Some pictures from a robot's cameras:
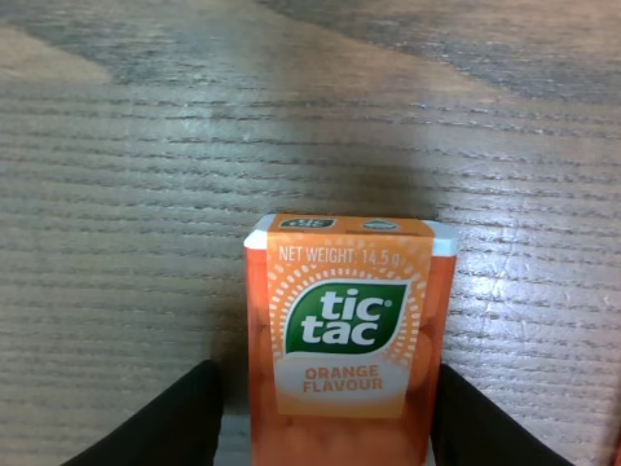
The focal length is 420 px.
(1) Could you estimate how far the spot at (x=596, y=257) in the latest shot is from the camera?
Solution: Roughly 3.5 inches.
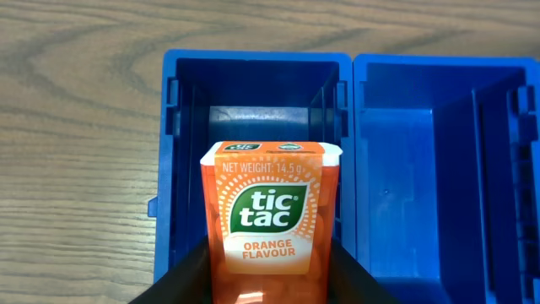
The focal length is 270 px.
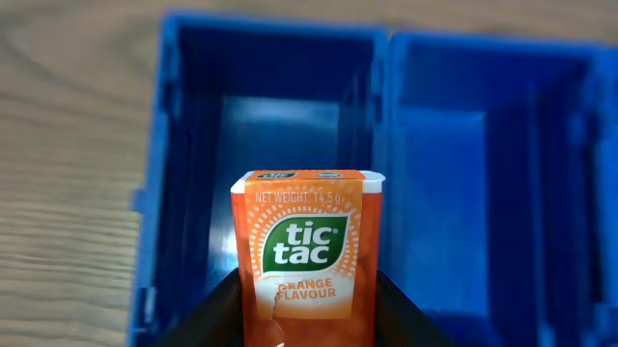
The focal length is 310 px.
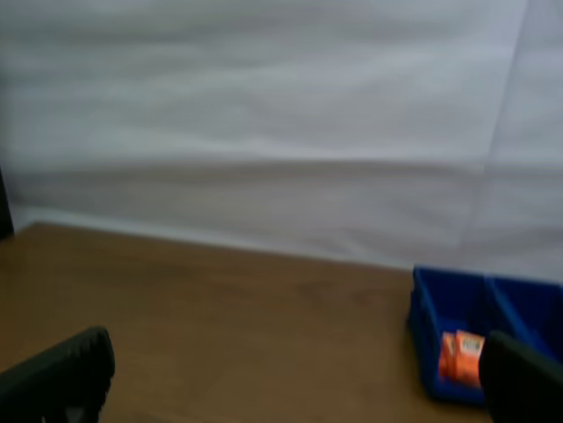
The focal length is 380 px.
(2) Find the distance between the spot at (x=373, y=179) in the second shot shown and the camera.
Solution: It's roughly 8.7 inches from the lens.
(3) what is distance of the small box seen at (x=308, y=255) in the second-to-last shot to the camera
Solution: It's 2.9 inches away.
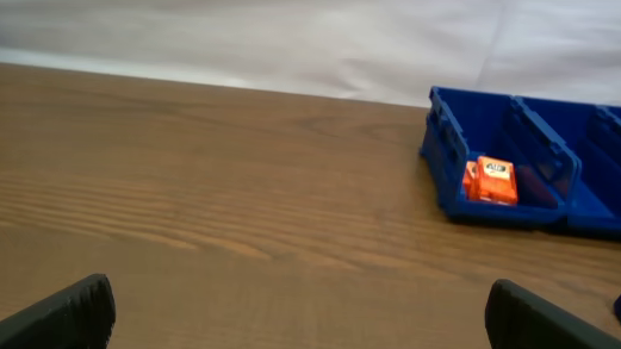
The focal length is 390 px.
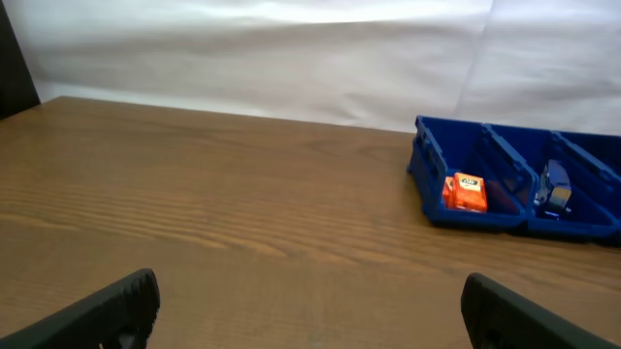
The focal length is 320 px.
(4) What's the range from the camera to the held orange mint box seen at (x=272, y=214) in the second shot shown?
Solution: Roughly 2.8 inches from the viewpoint.
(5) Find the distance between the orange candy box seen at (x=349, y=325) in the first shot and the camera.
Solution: 3.0 inches.
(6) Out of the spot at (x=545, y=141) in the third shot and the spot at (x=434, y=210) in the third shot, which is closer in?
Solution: Pretty sure it's the spot at (x=545, y=141) in the third shot.
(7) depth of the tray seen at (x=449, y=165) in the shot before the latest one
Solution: 15.1 inches from the camera.
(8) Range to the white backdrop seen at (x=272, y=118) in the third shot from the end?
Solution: Estimated at 23.1 inches.
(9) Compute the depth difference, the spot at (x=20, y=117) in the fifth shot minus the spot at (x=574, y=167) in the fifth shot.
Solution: The gap is 5.0 inches.
